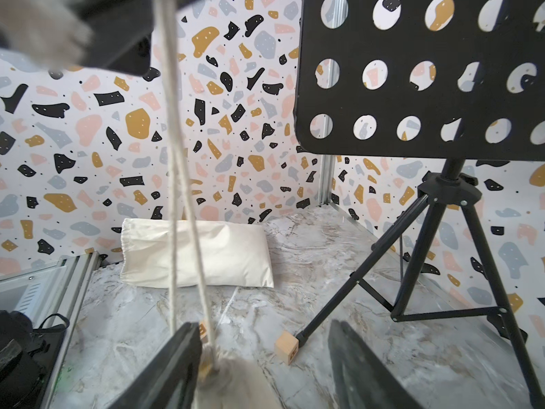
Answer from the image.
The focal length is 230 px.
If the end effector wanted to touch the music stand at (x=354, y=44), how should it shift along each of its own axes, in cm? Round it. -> 7 cm right, 11 cm up and 17 cm forward
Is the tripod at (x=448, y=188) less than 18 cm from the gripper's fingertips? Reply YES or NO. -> NO
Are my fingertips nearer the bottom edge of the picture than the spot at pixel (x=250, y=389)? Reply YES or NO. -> NO
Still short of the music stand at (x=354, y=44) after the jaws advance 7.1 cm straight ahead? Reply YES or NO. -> YES
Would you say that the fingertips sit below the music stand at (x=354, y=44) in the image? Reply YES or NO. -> YES
